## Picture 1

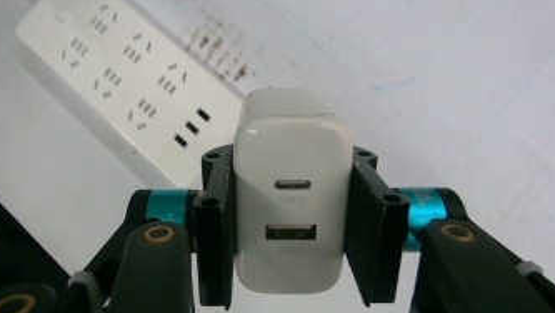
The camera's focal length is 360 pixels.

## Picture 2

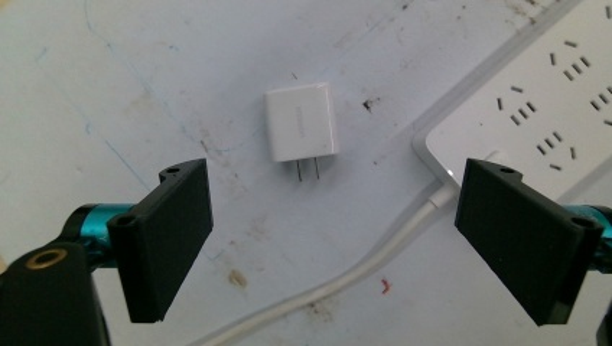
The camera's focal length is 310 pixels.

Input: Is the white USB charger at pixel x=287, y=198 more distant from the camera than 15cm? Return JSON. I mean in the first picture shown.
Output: {"answer": false}
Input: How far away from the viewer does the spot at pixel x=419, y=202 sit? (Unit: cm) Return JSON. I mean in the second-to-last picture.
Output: {"answer_cm": 9.0}
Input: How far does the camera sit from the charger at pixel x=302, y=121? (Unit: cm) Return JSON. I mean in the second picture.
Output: {"answer_cm": 20.6}
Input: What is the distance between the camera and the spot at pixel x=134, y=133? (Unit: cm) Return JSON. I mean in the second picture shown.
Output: {"answer_cm": 24.2}
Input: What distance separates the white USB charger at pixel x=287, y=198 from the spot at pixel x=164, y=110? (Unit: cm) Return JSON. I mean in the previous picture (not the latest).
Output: {"answer_cm": 22.0}
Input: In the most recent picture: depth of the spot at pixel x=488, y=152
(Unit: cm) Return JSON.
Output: {"answer_cm": 19.9}
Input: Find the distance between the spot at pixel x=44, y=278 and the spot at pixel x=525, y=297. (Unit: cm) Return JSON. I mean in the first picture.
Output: {"answer_cm": 37.8}
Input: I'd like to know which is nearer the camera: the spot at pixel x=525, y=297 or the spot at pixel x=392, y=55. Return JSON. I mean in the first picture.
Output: {"answer": "spot at pixel x=525, y=297"}
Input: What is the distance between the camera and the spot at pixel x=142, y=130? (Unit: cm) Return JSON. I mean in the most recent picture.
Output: {"answer_cm": 24.2}
